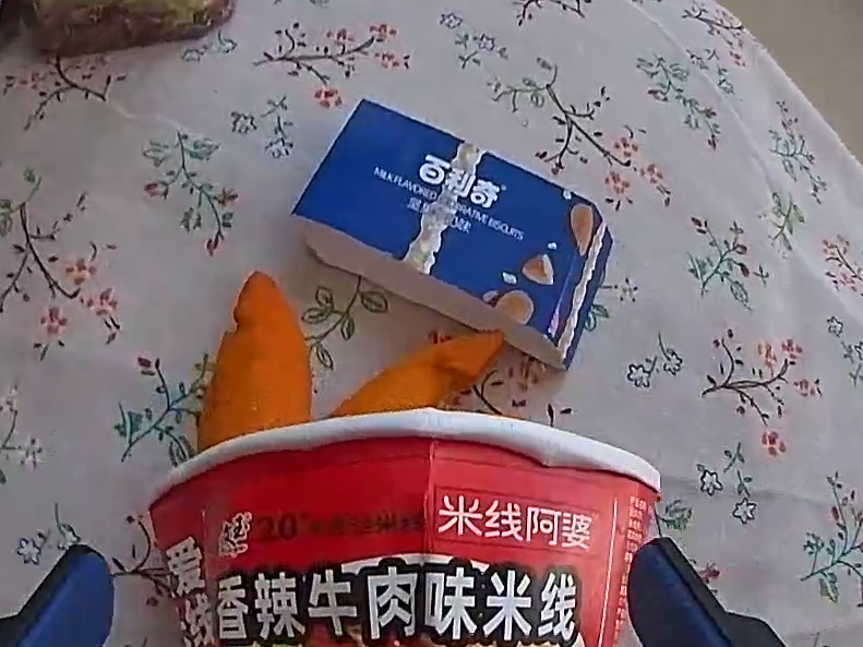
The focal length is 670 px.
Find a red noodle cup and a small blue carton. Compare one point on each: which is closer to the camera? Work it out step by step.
Red noodle cup: pixel (398, 595), depth ≈ 12.6 cm
Small blue carton: pixel (405, 206), depth ≈ 21.2 cm
Depths: 12.6 < 21.2
Closer to the camera: red noodle cup
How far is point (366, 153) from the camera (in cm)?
21.7
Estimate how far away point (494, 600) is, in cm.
12.5
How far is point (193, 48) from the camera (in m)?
0.249
